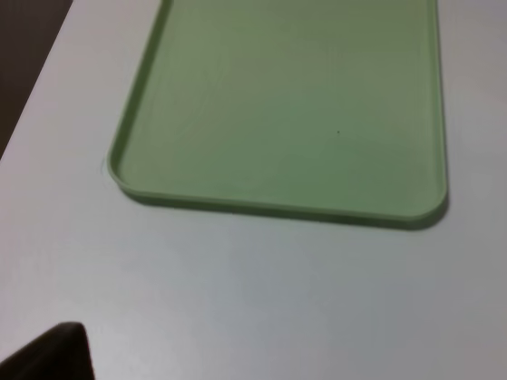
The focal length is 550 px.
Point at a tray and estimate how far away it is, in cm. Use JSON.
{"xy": [273, 207], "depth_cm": 42.2}
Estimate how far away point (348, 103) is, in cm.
48.3
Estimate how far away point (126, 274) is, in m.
0.398
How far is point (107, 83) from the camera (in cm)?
49.7
